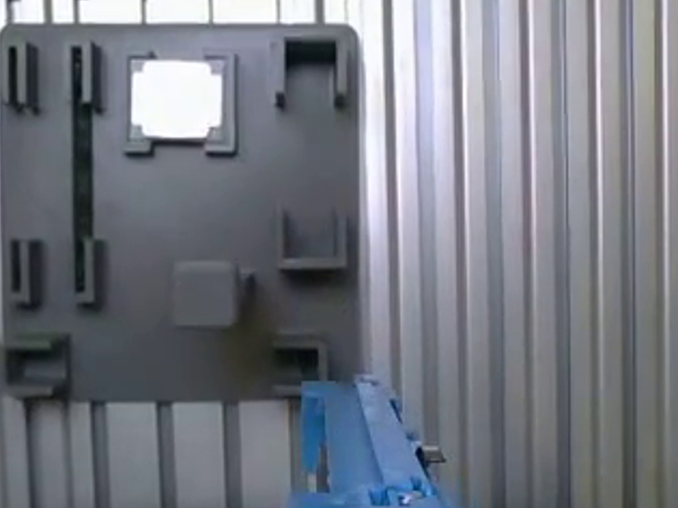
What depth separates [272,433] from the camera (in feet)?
1.617

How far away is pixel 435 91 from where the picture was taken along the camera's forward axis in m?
0.516

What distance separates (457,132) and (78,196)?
0.224 meters

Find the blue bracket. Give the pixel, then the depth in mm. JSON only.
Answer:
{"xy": [373, 466], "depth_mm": 170}

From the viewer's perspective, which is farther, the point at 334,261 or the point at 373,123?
the point at 373,123

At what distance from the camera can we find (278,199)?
489mm

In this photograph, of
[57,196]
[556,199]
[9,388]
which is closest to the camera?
[9,388]

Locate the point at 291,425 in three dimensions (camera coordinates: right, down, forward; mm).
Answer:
(-28, 100, 494)

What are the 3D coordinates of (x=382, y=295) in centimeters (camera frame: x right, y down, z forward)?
(2.5, 2.5, 50.3)

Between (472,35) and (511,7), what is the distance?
0.095 feet

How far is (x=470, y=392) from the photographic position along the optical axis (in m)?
0.502

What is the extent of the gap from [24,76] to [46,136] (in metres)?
0.034

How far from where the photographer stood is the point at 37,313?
475mm

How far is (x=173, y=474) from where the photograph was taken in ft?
1.602

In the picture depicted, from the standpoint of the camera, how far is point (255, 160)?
1.613 ft

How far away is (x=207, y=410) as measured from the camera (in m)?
0.491

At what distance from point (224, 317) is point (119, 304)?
152mm

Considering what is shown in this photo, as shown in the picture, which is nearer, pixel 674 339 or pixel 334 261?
pixel 334 261
